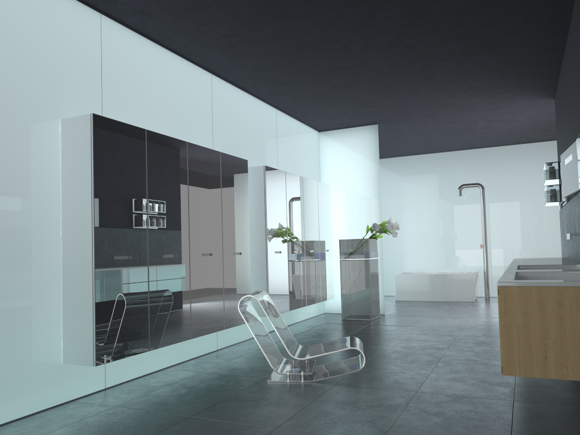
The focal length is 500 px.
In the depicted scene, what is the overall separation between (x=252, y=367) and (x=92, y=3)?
415cm

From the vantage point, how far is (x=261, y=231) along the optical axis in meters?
7.38

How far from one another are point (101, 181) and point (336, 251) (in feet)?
21.1

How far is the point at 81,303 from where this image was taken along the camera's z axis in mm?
4423

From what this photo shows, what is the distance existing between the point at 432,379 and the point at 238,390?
190 cm

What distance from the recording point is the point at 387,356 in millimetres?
6060

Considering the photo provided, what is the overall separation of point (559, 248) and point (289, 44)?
9.15m

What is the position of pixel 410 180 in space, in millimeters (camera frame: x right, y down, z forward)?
(3237, -1277, 13504)

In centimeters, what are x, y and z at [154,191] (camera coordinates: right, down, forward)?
(-138, -38, 513)

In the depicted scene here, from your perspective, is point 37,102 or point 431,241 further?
point 431,241

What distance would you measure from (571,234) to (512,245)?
837 cm

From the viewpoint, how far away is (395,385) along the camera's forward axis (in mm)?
4777

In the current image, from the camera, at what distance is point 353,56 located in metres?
6.47

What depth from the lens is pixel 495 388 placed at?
459 cm

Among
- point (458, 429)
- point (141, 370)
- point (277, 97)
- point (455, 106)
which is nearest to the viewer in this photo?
point (458, 429)

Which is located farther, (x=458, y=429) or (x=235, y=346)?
(x=235, y=346)

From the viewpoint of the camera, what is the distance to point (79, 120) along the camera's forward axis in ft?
14.8

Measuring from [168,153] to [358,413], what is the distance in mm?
3227

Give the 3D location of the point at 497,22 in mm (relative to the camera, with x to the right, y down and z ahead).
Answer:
(2316, -2299, 5603)

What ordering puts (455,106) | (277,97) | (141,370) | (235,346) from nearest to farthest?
(141,370)
(235,346)
(277,97)
(455,106)

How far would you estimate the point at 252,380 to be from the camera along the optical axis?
16.8 ft

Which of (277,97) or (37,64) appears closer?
(37,64)

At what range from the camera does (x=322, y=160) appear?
10468 millimetres
